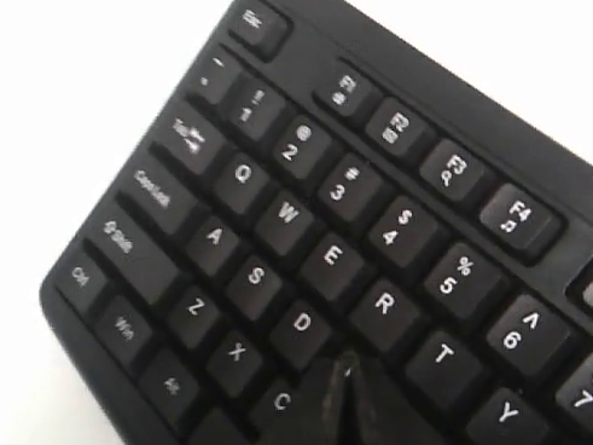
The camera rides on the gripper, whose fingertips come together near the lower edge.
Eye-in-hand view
(1) Q: how far are the fingertips from the keyboard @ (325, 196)? No need to be exact.
Solution: 7 cm
